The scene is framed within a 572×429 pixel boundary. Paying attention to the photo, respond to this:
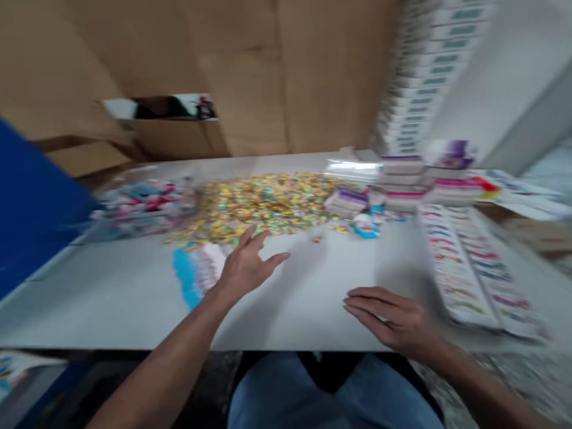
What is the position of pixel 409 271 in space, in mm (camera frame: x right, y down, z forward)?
(285, 174, 427)

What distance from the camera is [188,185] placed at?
762 mm

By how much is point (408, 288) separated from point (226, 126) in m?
1.307

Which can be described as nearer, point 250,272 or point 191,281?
point 250,272

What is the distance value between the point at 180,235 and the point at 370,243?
56.7cm

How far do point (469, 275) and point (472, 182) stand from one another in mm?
371

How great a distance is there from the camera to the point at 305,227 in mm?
572

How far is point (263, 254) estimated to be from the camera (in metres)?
0.506

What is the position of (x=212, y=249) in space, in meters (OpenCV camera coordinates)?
(-0.200, 0.126, 0.518)

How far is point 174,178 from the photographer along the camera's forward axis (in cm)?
78.3

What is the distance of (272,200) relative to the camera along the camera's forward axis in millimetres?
569

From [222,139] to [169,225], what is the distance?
2.962 feet

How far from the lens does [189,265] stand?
476 millimetres

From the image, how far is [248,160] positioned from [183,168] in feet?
0.939

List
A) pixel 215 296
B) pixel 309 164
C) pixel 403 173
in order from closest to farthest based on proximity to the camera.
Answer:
pixel 215 296, pixel 403 173, pixel 309 164

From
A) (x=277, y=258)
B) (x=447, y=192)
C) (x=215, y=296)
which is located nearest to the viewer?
(x=215, y=296)

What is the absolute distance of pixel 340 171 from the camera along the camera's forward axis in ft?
2.671

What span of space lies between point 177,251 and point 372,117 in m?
1.196

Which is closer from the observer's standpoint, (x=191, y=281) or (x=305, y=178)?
(x=191, y=281)

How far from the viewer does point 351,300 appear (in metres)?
0.279

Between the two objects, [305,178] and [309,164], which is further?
[309,164]

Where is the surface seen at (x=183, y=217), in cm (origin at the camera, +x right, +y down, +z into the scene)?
(-34.6, 1.2, 65.0)

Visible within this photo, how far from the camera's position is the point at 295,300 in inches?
15.42
